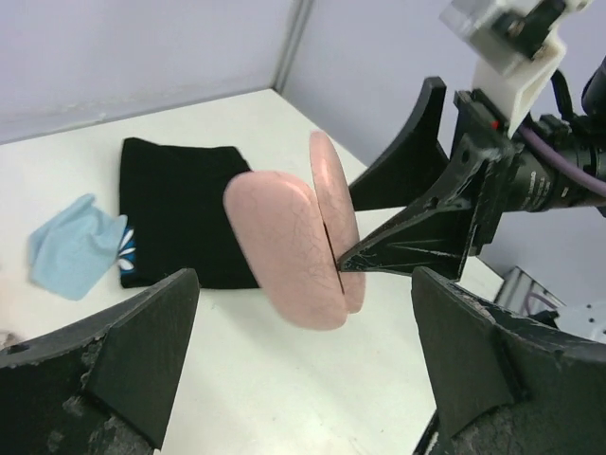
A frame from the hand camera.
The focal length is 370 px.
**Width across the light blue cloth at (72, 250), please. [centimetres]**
12.8 centimetres.

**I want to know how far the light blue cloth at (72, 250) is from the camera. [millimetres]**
464 millimetres.

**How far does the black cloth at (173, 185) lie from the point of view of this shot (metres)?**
0.572 metres.

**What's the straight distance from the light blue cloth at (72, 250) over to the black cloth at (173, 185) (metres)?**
0.169 metres.

